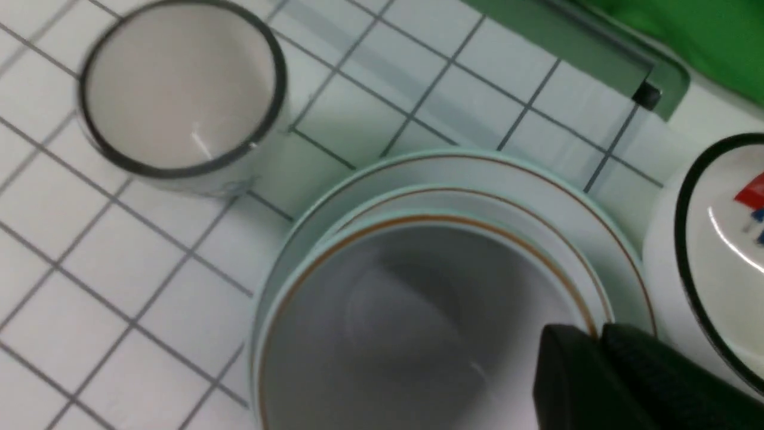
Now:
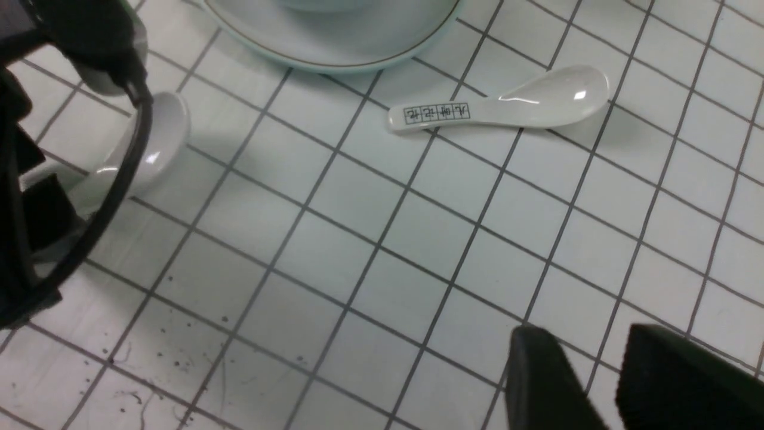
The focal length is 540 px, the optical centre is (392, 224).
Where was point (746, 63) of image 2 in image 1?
out of view
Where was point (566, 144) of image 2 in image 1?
out of view
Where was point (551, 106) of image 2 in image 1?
out of view
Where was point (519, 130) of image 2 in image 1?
out of view
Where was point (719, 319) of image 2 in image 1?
out of view
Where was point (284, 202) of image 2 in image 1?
out of view
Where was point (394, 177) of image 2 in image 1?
out of view
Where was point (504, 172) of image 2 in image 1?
out of view
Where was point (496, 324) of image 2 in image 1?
out of view
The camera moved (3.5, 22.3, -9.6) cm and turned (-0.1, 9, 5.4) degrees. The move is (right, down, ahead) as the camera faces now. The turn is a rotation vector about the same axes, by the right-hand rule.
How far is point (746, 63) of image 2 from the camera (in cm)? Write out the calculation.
Match in image 1: out of view, so can't triangulate
Estimated depth: about 39.0 cm
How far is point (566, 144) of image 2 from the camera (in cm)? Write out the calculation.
Match in image 1: out of view, so can't triangulate
Estimated depth: about 35.0 cm
